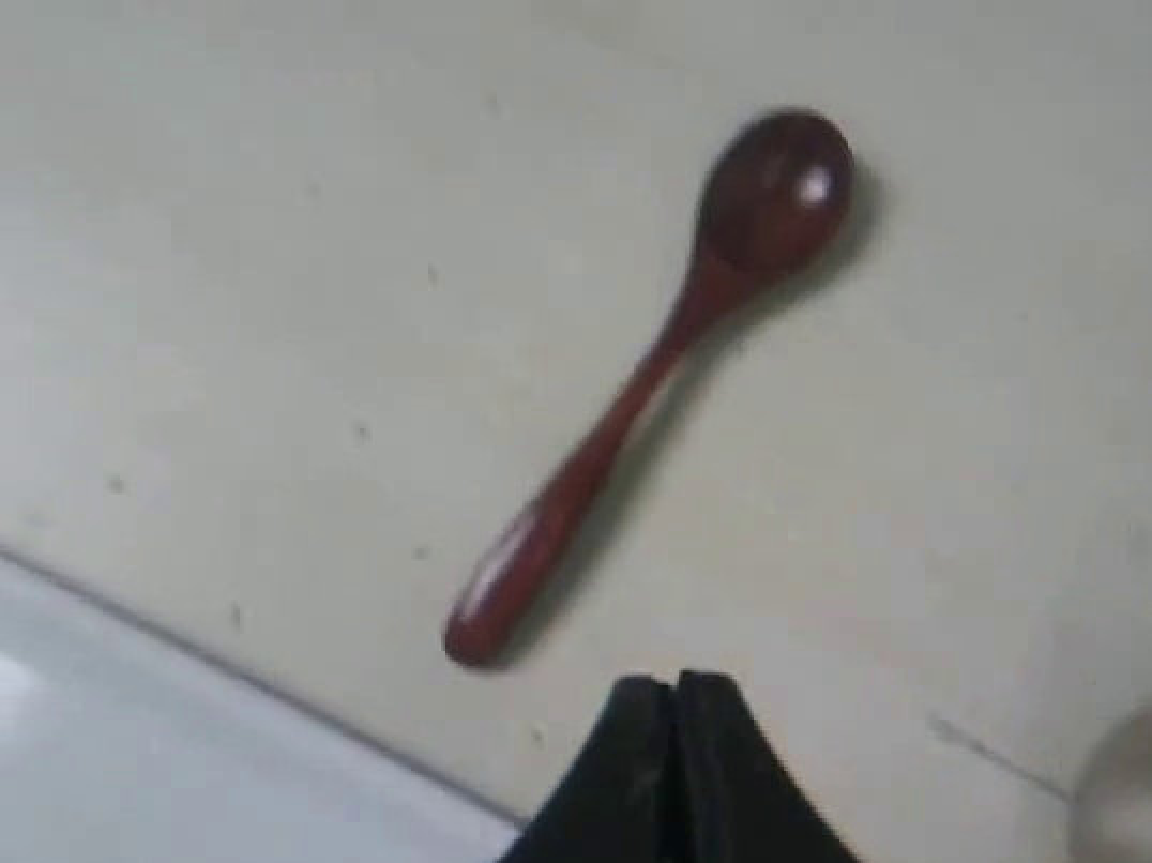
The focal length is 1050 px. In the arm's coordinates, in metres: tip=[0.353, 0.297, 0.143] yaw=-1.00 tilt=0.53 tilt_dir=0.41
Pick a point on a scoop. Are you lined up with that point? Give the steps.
Scoop: pixel (643, 397)
Where the gripper would land: (607, 693)
Offset right in the image ≈ 0.007 m
Offset up in the image ≈ 0.080 m
Image right, in the arm's axes = (cos(yaw), sin(yaw)) = (cos(-1.00), sin(-1.00)) = (0.540, -0.841)
Image up, in the arm's axes = (-sin(yaw), cos(yaw)) = (0.841, 0.540)
Move = offset right × image right + offset up × image up = 0.007 × (0.540, -0.841) + 0.080 × (0.841, 0.540) = (0.071, 0.037) m
Goal = tip + move = (0.353, 0.297) + (0.071, 0.037) = (0.424, 0.334) m
Distance to move = √(0.071² + 0.037²) = 0.080 m
Lined up (within 0.02 m)? 0.080 ≥ 0.02, so no
